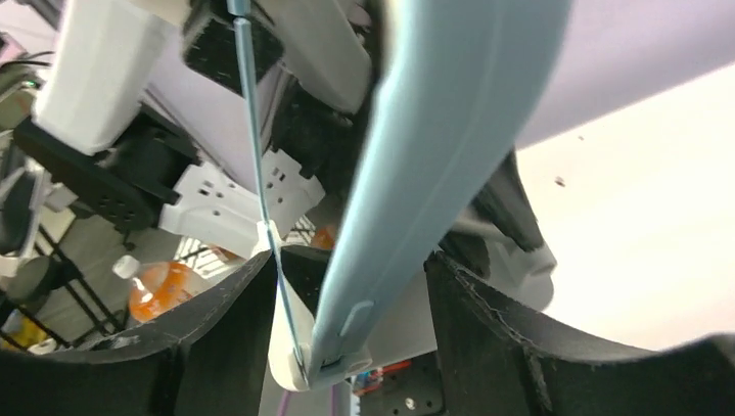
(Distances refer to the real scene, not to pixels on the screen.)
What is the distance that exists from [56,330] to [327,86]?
3.23 metres

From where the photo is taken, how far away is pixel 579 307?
0.47 meters

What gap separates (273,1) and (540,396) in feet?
0.39

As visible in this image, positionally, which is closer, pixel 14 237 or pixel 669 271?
pixel 669 271

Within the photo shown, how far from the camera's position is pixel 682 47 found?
24.56 inches

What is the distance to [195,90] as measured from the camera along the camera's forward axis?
2.169 ft

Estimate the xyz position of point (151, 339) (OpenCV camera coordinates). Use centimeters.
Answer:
(-3.7, 2.3, 7.5)

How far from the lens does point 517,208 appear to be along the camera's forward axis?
141 mm

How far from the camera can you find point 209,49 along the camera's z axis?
0.13 meters

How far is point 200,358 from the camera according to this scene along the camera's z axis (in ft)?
0.26

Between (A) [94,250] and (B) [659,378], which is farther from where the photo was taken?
(A) [94,250]

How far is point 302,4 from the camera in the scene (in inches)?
5.04

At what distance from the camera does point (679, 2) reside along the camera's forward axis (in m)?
0.58

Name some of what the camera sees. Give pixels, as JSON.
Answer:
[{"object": "phone", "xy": [438, 147]}]

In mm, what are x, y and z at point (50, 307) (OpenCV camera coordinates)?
(-2138, 669, 2906)

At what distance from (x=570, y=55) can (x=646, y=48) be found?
10.3 centimetres

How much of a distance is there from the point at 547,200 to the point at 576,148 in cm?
9.7

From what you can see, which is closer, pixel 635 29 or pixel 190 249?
pixel 635 29
